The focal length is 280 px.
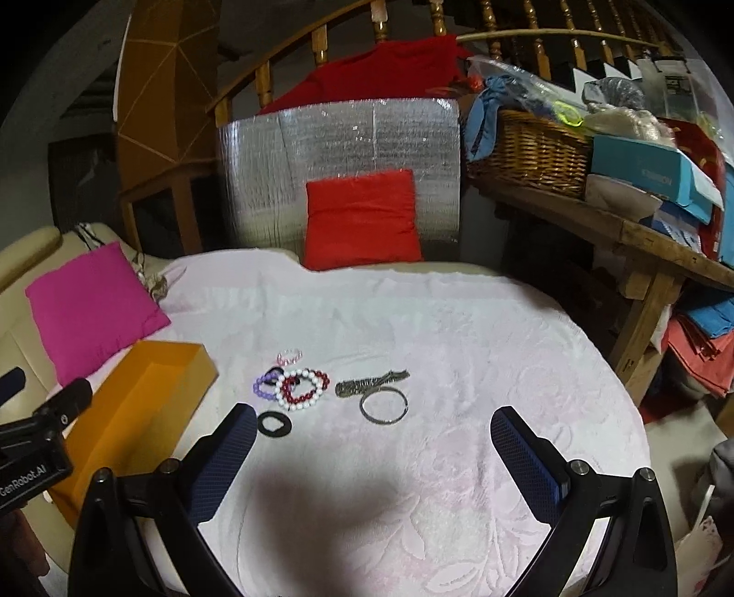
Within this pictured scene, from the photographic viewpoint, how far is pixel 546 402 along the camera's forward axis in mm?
338

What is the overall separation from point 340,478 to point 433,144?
1.087 meters

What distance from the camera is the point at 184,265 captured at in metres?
0.764

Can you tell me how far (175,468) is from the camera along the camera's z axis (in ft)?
0.198

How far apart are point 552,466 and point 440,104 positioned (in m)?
1.149

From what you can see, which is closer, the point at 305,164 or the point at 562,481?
the point at 562,481

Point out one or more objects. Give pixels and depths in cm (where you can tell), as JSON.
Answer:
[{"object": "shiny metal bangle", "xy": [385, 404]}, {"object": "pale pink embossed cloth", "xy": [458, 349], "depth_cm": 45.3}, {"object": "clustered bead bracelets", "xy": [298, 388]}]

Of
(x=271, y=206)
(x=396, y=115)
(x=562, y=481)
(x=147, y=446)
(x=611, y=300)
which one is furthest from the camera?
(x=271, y=206)

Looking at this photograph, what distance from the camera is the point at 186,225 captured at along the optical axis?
908mm

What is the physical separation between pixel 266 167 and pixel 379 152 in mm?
463

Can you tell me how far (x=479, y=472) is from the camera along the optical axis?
265 millimetres

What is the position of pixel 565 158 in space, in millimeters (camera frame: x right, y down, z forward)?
(513, -437, 521)

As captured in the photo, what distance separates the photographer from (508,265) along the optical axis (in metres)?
1.135

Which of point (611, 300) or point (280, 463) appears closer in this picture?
point (280, 463)

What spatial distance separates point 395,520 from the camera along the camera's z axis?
23.1 cm

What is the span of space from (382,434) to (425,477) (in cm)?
7.6

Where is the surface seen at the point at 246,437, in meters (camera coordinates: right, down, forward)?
(-0.048, 0.043, 0.094)

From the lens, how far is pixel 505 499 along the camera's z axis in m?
0.233
